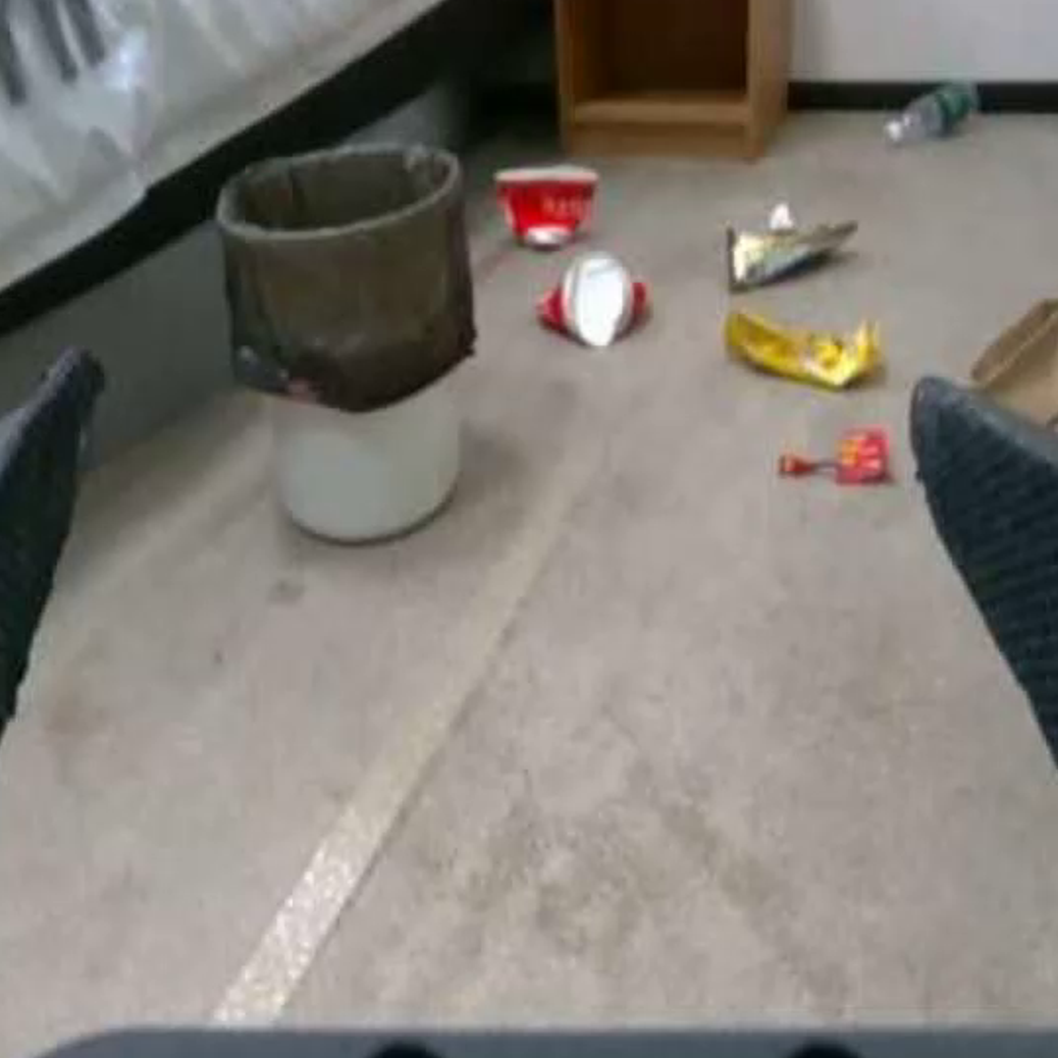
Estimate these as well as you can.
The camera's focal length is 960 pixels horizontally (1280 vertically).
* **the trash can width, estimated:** 24 cm
